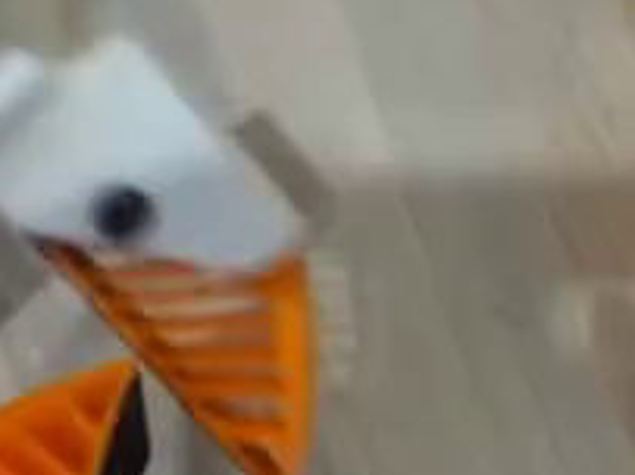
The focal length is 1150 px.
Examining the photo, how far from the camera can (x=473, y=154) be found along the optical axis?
0.394 metres

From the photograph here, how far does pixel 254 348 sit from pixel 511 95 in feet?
0.638

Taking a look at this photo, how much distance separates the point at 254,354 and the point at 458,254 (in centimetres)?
17.9

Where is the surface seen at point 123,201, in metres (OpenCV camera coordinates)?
(-0.036, -0.006, 0.219)

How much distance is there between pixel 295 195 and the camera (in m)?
0.399

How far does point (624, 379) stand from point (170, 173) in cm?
23.1

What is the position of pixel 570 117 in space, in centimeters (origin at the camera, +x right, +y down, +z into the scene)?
(8.7, -4.1, 39.1)

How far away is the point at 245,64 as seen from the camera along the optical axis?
397 millimetres

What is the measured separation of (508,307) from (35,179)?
217 millimetres

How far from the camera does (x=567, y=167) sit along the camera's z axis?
39.2cm

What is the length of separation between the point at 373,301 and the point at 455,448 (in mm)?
60

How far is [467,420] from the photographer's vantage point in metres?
0.400

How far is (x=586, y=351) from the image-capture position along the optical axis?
0.396 m

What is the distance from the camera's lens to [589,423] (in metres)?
0.397

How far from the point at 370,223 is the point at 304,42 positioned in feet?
0.213

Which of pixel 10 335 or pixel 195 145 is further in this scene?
pixel 10 335

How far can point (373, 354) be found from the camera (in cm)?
40.1

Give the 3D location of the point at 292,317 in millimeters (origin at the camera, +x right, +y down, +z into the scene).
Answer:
(-5, 16, 228)

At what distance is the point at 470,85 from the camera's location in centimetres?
39.3
